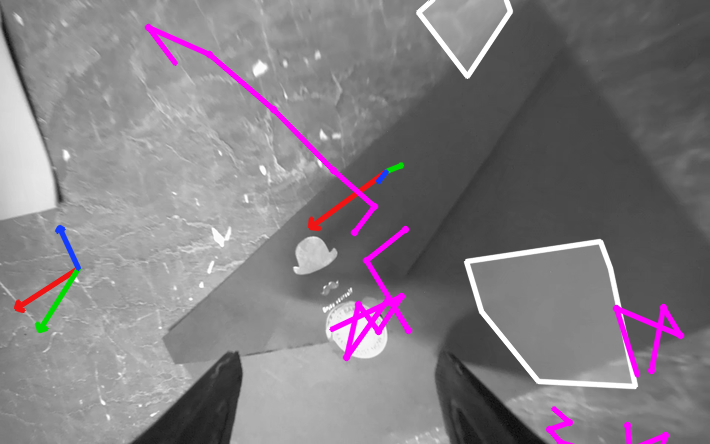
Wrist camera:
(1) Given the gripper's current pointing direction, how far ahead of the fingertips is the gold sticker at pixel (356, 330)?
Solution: 17 millimetres
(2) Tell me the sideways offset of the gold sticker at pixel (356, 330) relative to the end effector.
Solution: right 6 millimetres
